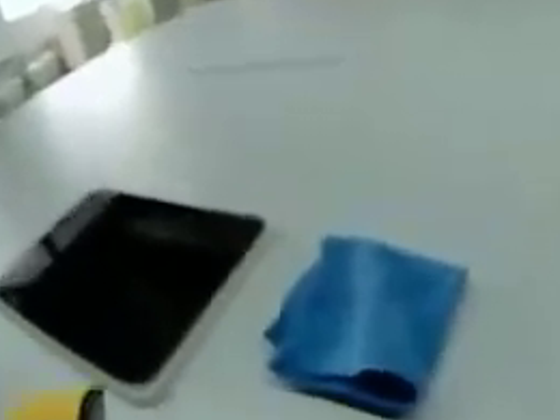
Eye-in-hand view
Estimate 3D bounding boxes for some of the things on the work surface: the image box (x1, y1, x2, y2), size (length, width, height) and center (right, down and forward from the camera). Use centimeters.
1. blue cloth: [265, 237, 467, 418], [9.8, 9.1, 2.8], [4.5, 5.9, 23.8] cm

